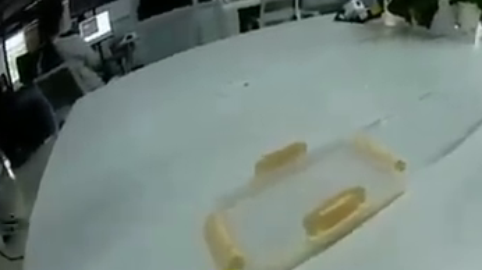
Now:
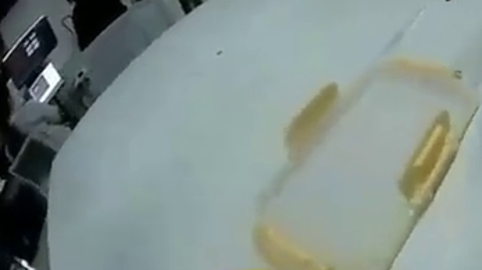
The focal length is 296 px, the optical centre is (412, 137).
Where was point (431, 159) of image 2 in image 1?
[336, 215]
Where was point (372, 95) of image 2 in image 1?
[331, 161]
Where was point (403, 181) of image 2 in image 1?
[306, 221]
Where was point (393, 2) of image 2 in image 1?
[392, 91]
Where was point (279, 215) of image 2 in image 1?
[229, 216]
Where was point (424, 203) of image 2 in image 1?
[319, 245]
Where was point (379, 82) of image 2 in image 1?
[341, 153]
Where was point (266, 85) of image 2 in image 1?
[265, 125]
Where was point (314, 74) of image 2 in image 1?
[301, 130]
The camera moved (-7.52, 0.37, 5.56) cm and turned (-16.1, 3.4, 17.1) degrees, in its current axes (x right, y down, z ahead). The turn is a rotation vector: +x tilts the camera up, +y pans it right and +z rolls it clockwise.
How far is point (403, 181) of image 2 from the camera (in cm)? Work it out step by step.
Match in image 1: (306, 221)
Lens distortion: too large to triangulate
Depth by eye ≈ 16.5 cm
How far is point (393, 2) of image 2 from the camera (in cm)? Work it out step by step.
Match in image 1: (392, 91)
Lens distortion: too large to triangulate
Depth by eye ≈ 38.9 cm
